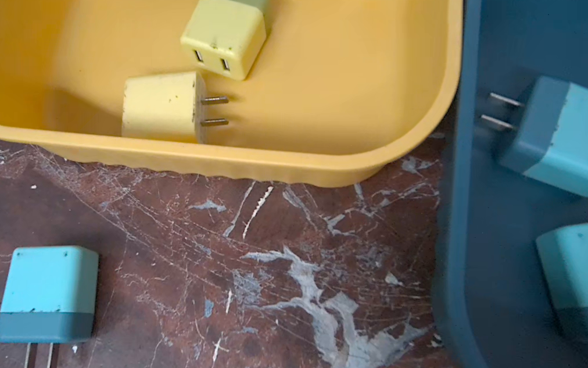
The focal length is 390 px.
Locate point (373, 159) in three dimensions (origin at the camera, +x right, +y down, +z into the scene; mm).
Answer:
(30, -9, 159)

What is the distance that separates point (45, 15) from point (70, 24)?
0.062 feet

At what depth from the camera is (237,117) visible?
0.234 meters

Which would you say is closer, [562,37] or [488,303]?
[488,303]

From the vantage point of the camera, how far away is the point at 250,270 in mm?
213

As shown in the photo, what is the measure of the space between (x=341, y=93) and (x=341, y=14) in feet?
0.169

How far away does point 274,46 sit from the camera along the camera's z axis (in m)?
0.247

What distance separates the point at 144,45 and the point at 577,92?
0.243 metres

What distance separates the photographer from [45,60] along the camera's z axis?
0.238 meters

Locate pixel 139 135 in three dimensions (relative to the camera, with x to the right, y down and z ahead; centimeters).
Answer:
(-8.5, -2.5, 20.6)

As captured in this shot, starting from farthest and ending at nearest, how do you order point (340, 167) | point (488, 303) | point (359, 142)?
1. point (359, 142)
2. point (488, 303)
3. point (340, 167)

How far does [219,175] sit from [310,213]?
0.179ft

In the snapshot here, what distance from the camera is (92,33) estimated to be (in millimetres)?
256

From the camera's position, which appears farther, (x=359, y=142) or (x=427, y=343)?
(x=359, y=142)

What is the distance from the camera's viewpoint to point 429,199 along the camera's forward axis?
0.221 metres

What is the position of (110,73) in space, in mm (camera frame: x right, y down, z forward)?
(-122, -68, 247)

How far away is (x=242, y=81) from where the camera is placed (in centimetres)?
24.1

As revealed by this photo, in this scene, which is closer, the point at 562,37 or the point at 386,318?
the point at 386,318

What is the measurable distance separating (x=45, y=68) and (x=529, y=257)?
11.70 inches

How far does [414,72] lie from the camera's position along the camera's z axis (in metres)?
0.219

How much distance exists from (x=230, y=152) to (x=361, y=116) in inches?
3.87

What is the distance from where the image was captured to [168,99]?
21.0cm

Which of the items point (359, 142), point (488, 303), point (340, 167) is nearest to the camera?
point (340, 167)
